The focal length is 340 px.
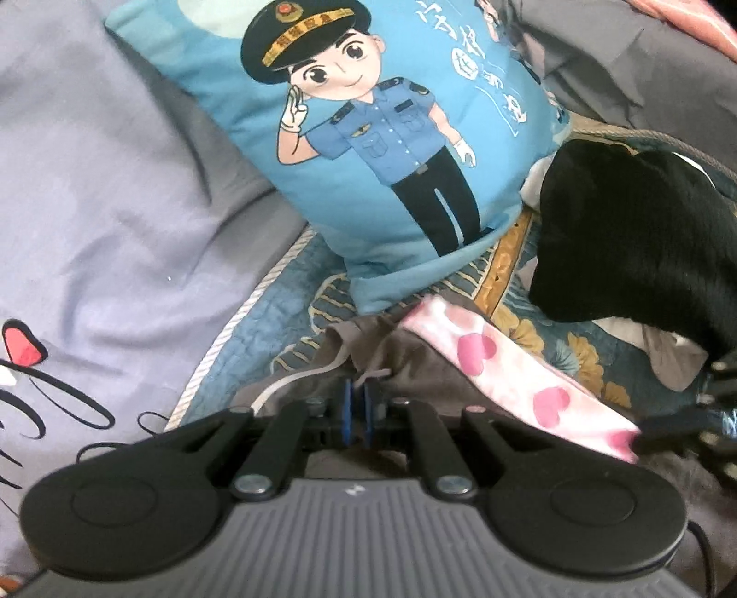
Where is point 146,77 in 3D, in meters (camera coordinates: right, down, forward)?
(-0.174, -0.190, 0.207)

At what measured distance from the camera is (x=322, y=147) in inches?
9.35

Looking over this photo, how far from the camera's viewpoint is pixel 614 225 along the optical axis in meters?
0.206

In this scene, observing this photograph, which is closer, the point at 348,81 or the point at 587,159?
the point at 348,81

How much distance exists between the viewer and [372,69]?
21.4cm

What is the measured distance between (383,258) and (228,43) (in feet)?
0.713

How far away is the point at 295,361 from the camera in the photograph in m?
0.314

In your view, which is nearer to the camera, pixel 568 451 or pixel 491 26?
pixel 568 451

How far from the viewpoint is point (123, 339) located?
0.924 ft

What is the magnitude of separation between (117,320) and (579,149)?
46.6 centimetres

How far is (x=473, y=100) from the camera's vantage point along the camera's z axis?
0.239 meters

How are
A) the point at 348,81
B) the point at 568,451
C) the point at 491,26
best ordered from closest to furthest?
the point at 568,451 < the point at 348,81 < the point at 491,26

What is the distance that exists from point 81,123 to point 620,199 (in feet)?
1.445

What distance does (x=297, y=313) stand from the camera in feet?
1.110

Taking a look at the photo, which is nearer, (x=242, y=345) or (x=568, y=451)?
(x=568, y=451)

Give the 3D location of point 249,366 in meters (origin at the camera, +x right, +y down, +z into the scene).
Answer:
(-0.104, 0.059, 0.333)

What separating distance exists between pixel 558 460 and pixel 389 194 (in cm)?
22.4

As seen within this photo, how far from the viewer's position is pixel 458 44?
227 millimetres

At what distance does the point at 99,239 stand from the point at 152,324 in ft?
0.314

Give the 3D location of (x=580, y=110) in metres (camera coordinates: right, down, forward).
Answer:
(0.331, -0.290, 0.381)

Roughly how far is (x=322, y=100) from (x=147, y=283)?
216mm

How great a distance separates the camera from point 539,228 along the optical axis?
0.300m

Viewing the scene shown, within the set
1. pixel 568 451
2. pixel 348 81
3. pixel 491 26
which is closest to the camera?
pixel 568 451
